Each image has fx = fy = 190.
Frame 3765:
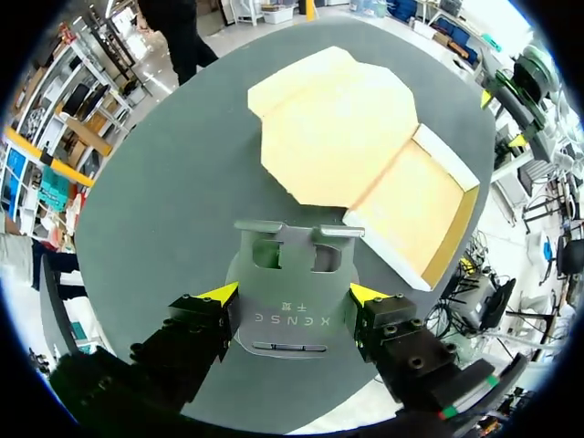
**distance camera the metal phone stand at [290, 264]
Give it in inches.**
~3.5 inches

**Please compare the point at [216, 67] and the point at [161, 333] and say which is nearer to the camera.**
the point at [161, 333]

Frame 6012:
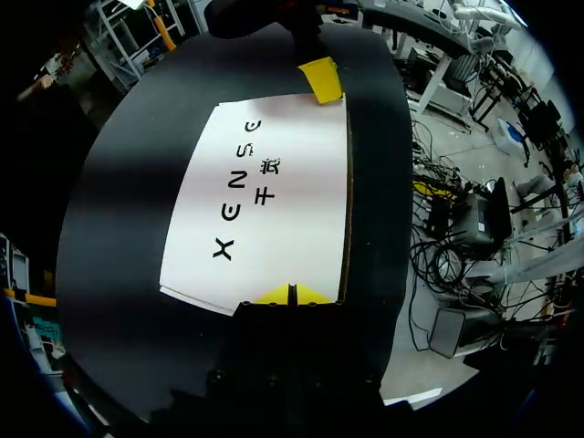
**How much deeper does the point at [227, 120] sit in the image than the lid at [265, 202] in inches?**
~1.7 inches

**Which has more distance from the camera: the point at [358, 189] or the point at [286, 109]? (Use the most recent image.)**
the point at [358, 189]

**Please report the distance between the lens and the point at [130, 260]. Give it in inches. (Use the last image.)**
~6.8 inches

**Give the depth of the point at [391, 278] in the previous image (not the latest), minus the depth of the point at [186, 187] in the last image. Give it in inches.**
3.0 inches

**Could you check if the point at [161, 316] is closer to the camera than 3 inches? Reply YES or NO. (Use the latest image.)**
NO

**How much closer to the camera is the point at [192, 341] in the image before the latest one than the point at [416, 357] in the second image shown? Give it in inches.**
22.9 inches

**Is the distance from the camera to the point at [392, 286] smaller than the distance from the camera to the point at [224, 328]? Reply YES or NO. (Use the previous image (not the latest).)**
NO

